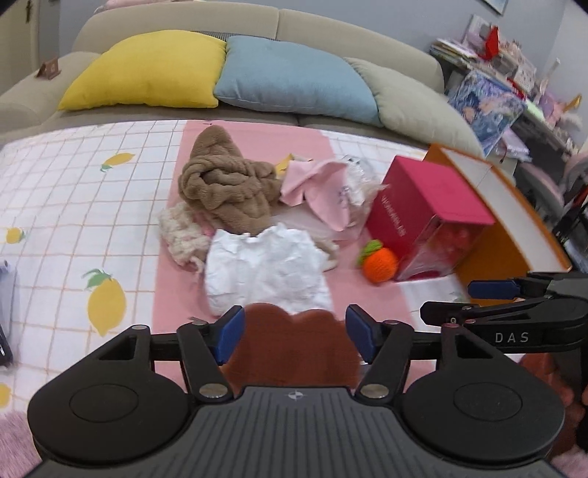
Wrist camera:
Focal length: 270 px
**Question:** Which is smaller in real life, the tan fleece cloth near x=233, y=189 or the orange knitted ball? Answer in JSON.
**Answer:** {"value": "orange knitted ball"}

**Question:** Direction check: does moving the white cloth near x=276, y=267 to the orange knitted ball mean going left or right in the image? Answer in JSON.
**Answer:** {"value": "right"}

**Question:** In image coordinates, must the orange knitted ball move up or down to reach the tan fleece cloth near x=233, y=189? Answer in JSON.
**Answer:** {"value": "up"}

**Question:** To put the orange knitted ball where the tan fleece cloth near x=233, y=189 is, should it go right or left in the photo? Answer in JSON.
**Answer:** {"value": "left"}

